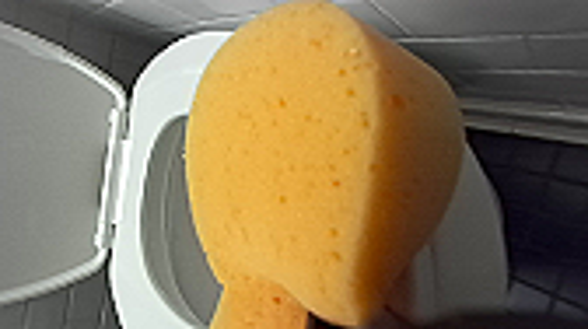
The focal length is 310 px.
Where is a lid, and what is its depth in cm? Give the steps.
Pixel: (61, 99)
Endpoints: (62, 285), (63, 50)
Size in the image = √((63 − 62)² + (285 − 50)²) = 235 px
Real size ≈ 32.7 cm
Depth = focal length × real size ÷ size in the image = 310 × 32.7 ÷ 235 = 43.1 cm
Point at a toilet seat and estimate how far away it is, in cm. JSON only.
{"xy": [162, 285], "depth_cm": 37.7}
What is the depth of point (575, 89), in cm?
27.6
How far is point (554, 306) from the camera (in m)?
0.427
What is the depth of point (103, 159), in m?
0.453
